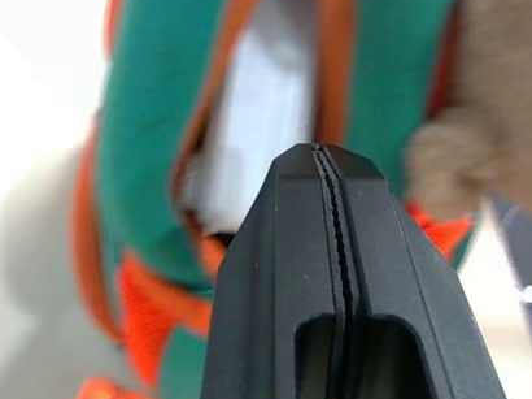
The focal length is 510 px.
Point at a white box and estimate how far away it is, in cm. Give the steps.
Position in the image: (266, 108)
Endpoints: (222, 90), (312, 124)
Apparent size = sqrt((312 - 222)^2 + (124 - 90)^2) = 96 px
True size: about 2.2 cm
Distance = focal length * true size / apparent size = 510 * 2.2 / 96 = 11.7 cm
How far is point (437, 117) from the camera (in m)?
0.122
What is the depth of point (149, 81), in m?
0.112
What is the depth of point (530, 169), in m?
0.123
